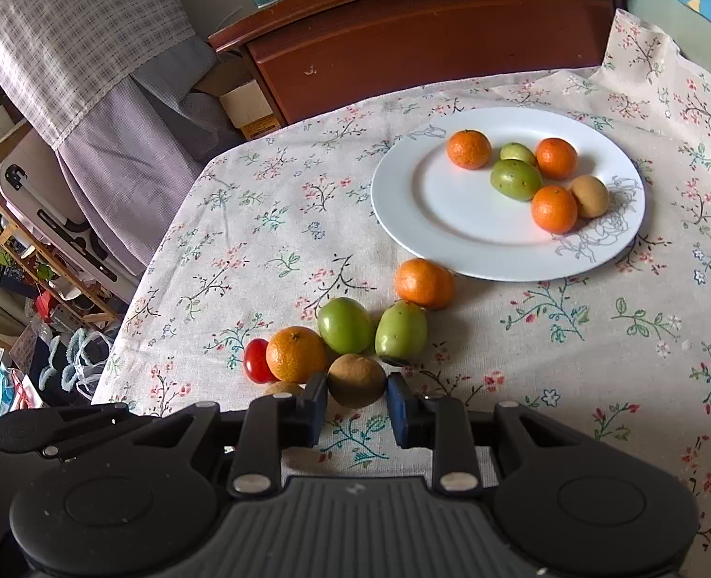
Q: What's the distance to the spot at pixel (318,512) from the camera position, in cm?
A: Approximately 4.9 cm.
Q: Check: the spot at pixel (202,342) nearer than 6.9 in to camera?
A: Nope.
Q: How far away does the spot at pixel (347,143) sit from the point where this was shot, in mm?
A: Approximately 343 mm.
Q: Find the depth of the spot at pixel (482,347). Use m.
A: Approximately 0.175 m.
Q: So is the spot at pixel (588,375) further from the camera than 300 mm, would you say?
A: Nope.
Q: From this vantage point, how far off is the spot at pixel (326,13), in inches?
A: Approximately 11.5 in.
